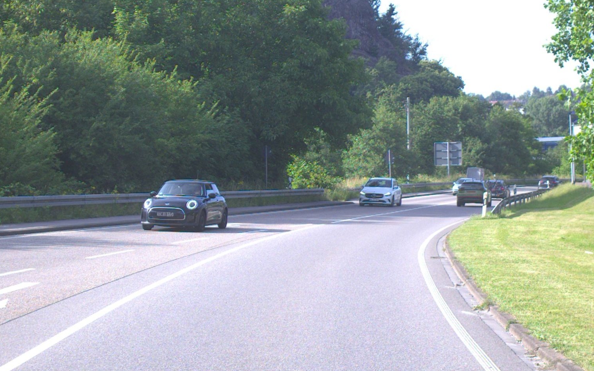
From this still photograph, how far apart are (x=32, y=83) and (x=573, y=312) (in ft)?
112

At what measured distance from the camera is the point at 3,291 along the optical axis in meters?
17.3

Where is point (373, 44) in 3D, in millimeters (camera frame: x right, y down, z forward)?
(3921, -7169, 69288)

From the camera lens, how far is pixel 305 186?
69.8m

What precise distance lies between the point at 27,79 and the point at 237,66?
21626 mm

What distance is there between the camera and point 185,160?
52.6 meters

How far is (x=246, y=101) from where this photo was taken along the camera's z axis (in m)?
64.8

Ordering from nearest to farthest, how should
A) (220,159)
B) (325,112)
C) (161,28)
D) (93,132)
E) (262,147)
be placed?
(93,132), (220,159), (161,28), (262,147), (325,112)

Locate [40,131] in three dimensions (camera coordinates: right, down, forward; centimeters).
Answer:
(-861, -180, 4527)

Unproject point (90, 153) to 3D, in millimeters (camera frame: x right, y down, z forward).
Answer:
(-6995, -1063, 45612)

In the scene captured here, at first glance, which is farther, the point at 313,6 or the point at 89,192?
the point at 313,6

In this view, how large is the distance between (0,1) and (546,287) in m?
47.0

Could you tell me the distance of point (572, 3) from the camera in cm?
3359

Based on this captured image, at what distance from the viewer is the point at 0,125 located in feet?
129

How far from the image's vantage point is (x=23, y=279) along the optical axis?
755 inches

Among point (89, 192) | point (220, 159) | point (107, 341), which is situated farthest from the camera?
point (220, 159)

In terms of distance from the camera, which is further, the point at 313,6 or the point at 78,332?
the point at 313,6

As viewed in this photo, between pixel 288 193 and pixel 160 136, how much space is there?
18684 mm

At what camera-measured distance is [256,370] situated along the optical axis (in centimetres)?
1057

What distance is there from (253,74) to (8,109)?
23.0m

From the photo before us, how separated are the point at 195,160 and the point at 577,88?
28.6m

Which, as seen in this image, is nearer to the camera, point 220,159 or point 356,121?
point 220,159

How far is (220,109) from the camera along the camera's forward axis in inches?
2193
